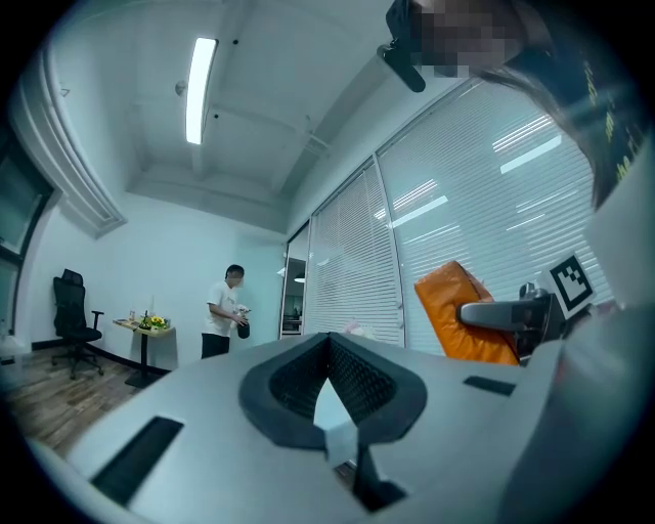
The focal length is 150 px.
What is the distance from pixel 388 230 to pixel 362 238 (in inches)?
9.56

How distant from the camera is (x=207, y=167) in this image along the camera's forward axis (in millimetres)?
2198

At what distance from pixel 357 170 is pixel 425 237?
97.4cm

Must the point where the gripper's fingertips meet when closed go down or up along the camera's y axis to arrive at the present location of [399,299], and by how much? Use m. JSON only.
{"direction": "down", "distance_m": 0.156}

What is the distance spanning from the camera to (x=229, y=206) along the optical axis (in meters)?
2.442

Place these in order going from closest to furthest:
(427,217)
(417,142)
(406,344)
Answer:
(406,344) < (427,217) < (417,142)

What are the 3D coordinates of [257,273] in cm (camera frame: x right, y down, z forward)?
(-112.0, 24.5, 231.8)

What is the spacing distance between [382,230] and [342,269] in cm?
45.7

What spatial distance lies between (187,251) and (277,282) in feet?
4.916

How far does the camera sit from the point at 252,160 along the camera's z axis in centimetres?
231.0

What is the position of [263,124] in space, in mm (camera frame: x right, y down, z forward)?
(-925, -1931, 1706)

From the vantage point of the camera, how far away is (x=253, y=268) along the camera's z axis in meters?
2.308

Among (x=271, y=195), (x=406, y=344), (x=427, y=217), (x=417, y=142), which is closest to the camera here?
(x=406, y=344)

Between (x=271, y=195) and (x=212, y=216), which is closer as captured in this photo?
(x=212, y=216)

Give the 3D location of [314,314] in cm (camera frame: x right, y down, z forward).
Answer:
(-12.7, 54.3, 142.8)

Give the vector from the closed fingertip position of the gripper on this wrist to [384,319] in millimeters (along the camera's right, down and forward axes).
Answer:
(304, 288, 683)

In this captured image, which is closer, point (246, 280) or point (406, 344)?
point (406, 344)

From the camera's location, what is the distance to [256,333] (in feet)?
6.643

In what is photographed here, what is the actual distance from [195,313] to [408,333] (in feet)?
8.141

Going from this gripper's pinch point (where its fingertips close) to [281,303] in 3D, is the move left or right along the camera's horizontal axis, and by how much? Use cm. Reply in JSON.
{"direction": "left", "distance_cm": 74.7}

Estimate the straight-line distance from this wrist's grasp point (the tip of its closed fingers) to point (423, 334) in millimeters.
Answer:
711

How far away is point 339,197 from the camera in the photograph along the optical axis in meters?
1.582

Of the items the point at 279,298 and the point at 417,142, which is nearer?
the point at 417,142

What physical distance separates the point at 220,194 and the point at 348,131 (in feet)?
7.879

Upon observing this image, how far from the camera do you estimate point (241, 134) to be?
1794 mm

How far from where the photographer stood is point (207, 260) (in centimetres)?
197.0

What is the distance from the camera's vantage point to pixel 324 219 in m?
1.732
